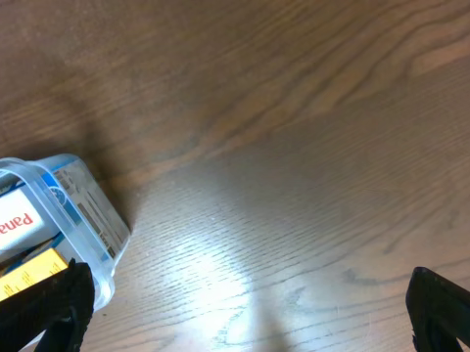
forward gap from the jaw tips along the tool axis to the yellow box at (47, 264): 123 millimeters.
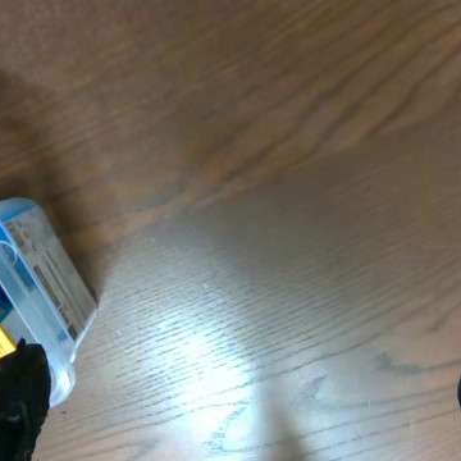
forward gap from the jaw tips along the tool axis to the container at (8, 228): 158 millimeters.
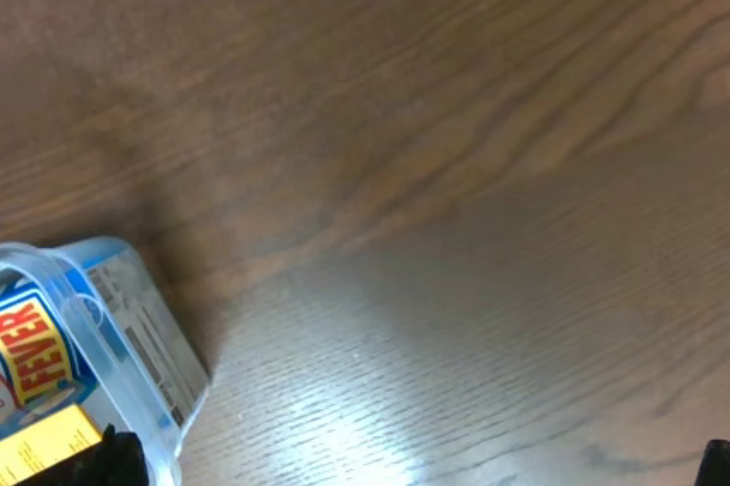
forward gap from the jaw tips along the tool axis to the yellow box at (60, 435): 123 millimeters.
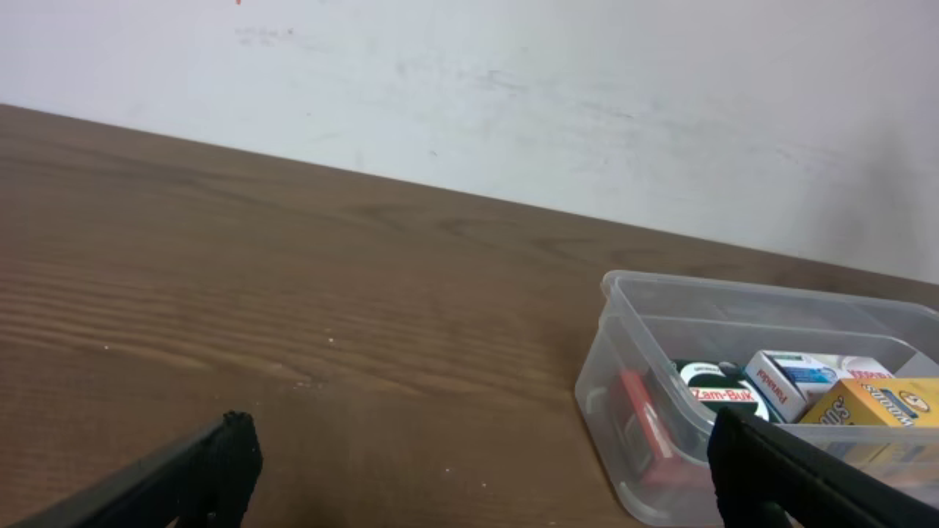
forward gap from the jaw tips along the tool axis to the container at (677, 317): 223 millimeters.
